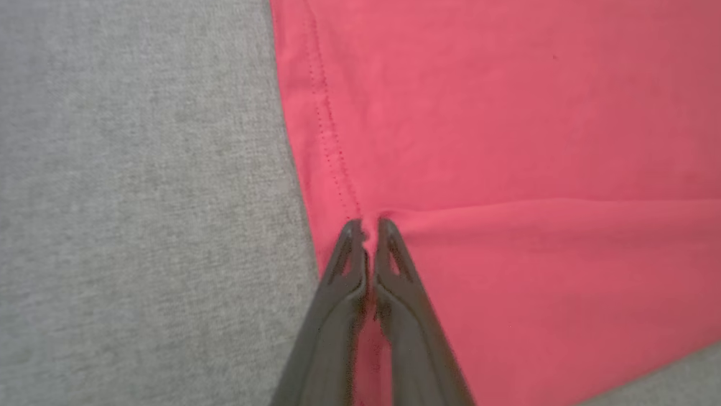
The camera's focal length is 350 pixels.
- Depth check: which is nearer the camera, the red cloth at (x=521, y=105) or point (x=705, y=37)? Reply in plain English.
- That would be the red cloth at (x=521, y=105).
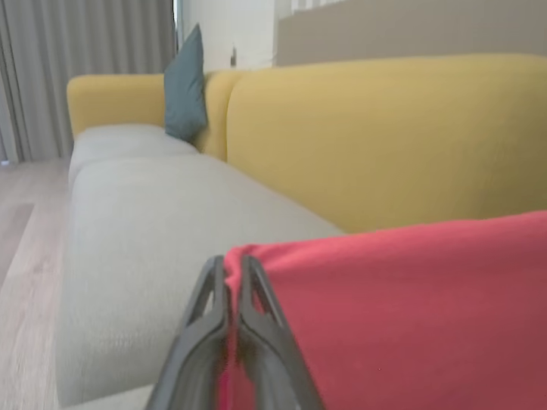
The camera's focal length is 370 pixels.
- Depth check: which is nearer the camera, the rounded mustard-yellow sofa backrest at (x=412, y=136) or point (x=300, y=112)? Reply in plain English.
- That would be the rounded mustard-yellow sofa backrest at (x=412, y=136).
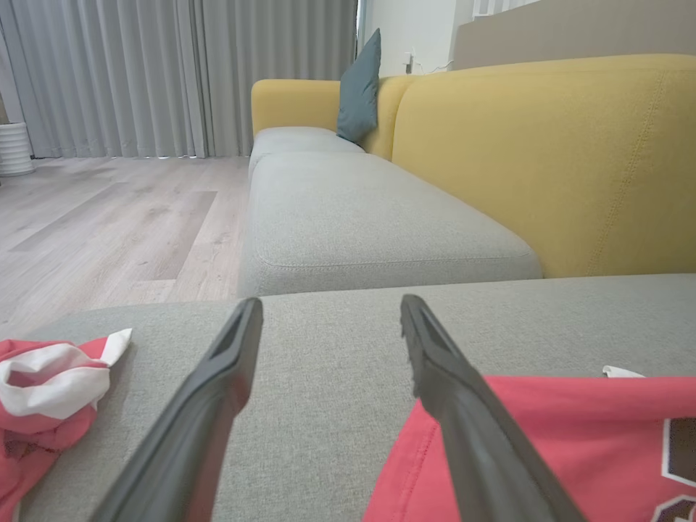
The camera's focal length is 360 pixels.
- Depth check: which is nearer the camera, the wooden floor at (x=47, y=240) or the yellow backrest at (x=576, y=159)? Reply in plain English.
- That would be the yellow backrest.
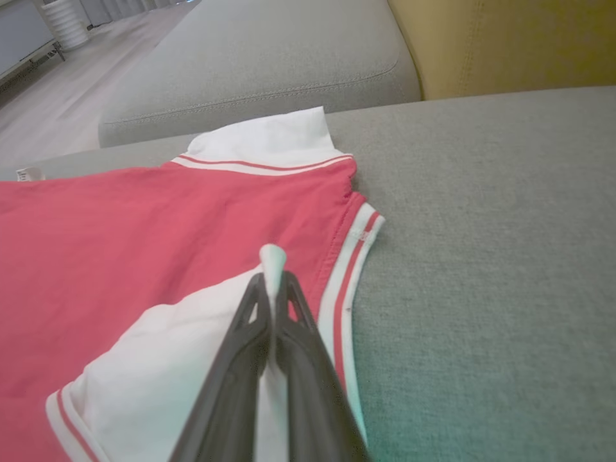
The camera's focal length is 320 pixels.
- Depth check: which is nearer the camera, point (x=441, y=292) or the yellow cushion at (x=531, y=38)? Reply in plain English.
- That would be point (x=441, y=292).
